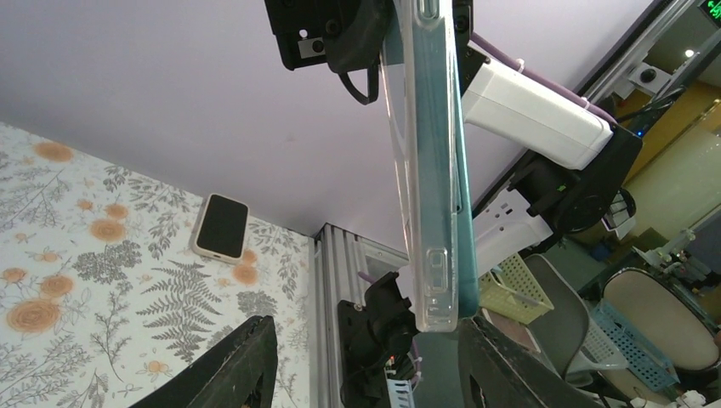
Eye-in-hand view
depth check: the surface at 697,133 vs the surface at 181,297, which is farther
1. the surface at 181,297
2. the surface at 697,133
2

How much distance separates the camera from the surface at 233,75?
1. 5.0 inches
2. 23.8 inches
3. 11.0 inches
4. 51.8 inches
2

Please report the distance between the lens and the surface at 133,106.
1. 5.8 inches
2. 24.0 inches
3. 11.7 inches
2

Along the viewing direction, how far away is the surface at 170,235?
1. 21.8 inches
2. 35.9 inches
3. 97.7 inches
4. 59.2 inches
1

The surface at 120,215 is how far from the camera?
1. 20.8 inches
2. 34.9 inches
1

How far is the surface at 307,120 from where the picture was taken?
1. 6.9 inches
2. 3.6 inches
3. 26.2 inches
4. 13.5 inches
3

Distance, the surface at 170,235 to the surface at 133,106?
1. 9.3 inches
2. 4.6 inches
1

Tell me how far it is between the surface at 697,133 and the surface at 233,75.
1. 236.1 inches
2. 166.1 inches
2

